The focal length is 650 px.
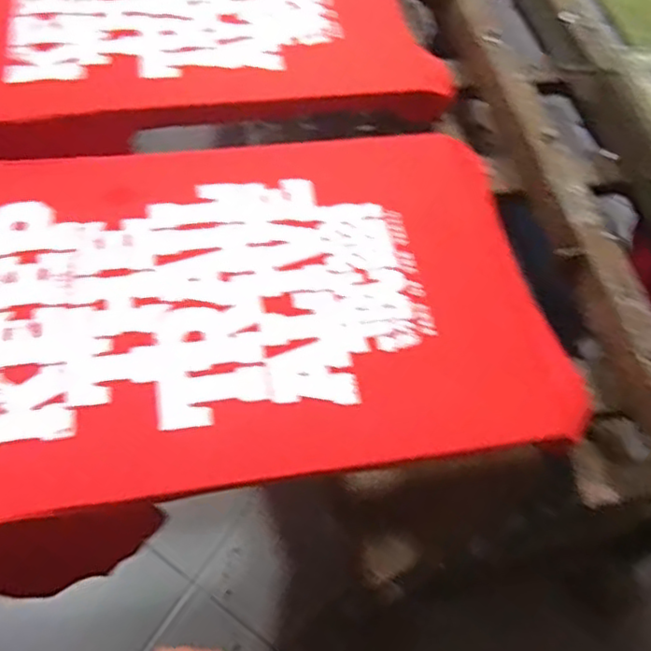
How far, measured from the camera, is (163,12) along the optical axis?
886mm

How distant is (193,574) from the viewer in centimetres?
138.6

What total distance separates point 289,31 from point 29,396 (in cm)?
60.2

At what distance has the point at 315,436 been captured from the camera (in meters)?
0.61

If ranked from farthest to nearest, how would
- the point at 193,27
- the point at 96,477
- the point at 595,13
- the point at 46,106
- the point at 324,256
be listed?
the point at 595,13 → the point at 193,27 → the point at 46,106 → the point at 324,256 → the point at 96,477

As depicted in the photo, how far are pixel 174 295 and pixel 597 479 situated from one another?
456 mm

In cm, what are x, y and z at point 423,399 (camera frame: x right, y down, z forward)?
(9.3, 6.9, 63.4)

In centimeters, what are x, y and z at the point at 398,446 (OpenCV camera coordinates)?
(6.6, 11.0, 60.8)

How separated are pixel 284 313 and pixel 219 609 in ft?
3.03

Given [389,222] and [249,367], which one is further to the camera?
[389,222]

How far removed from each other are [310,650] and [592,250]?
0.97 meters

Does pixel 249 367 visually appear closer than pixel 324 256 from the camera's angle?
Yes

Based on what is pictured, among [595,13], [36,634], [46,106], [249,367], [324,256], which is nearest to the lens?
[249,367]

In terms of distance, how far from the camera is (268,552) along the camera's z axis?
4.548ft

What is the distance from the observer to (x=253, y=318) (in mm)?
660

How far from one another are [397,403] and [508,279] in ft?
0.70

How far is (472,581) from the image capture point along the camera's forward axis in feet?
4.58

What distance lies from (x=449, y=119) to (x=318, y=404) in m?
0.49

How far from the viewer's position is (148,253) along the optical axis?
2.256ft

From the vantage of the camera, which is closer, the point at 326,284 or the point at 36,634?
the point at 326,284

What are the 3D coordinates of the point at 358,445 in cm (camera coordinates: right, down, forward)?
(2.9, 10.8, 60.6)

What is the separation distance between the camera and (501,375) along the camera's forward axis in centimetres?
65.7

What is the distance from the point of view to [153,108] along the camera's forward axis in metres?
0.81
